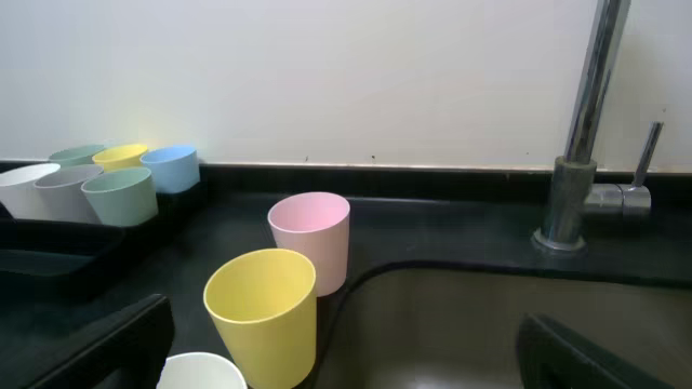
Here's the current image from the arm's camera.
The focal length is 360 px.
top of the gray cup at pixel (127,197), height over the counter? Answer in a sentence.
The top of the gray cup at pixel (127,197) is 8.4 cm above the counter.
